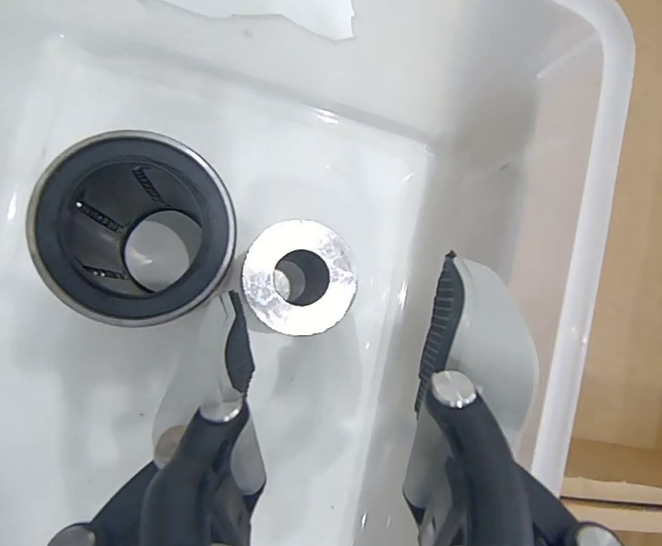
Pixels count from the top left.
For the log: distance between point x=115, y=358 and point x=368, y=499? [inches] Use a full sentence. Going straight from point x=115, y=358 to point x=368, y=499 covers 5.0 inches.
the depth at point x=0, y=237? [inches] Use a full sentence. The depth of point x=0, y=237 is 6.8 inches.
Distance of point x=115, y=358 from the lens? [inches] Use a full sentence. The camera's distance to point x=115, y=358 comes out to 7.1 inches.
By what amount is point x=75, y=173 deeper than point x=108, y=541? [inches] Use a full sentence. The offset in depth of point x=75, y=173 relative to point x=108, y=541 is 1.8 inches.
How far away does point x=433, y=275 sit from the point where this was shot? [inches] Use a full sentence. From where the picture was taken, point x=433, y=275 is about 7.8 inches away.
